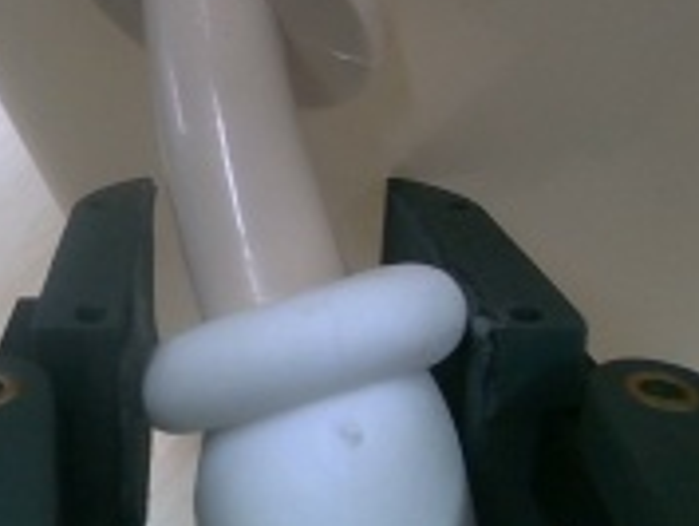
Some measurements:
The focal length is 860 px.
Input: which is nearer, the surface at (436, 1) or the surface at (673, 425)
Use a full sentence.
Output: Of the surface at (673, 425) and the surface at (436, 1), the one nearer the lens is the surface at (673, 425).
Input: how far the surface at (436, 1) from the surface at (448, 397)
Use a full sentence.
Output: The Euclidean distance from the surface at (436, 1) to the surface at (448, 397) measures 41 millimeters.
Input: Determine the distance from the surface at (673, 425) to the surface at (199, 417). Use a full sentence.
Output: Going straight from the surface at (673, 425) to the surface at (199, 417) covers 38 millimeters.
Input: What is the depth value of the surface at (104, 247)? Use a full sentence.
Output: Seen from the camera, the surface at (104, 247) lies at a depth of 89 millimeters.
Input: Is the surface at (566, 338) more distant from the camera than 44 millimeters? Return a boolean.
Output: true
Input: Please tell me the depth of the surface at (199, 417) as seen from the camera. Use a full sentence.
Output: In this image, the depth of the surface at (199, 417) is roughly 78 millimeters.
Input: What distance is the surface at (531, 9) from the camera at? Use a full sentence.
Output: Measured from the camera, the surface at (531, 9) is 91 millimeters away.
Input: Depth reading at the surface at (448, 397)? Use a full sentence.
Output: The distance between the lens and the surface at (448, 397) is 87 millimeters.
